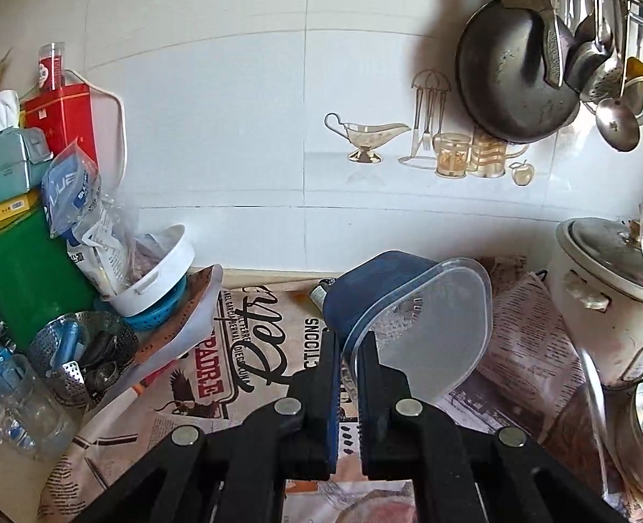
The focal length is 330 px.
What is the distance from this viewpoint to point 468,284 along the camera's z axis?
0.126 meters

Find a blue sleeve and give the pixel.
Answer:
(404, 310)

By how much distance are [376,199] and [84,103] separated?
0.560m

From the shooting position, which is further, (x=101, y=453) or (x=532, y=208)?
(x=532, y=208)

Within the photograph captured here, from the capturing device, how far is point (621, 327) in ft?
0.928

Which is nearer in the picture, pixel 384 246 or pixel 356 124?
pixel 356 124

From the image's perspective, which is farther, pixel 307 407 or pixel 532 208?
pixel 532 208

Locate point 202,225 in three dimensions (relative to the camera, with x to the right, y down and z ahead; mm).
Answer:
(-214, -63, 568)

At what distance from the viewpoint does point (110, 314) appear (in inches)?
17.89

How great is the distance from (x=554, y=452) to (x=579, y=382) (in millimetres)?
96

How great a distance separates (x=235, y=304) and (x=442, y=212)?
39.5 centimetres

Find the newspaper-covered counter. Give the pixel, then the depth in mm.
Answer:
[252,397], 411 mm

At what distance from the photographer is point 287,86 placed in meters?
0.446

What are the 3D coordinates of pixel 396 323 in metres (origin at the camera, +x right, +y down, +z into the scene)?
(0.034, 0.028, 0.147)

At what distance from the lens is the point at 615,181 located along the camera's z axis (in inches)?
17.92

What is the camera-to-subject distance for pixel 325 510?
27.6 cm

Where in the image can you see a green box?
[25,278]

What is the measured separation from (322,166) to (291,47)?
193mm

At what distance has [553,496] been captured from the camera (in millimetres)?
44

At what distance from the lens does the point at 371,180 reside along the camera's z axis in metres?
0.513
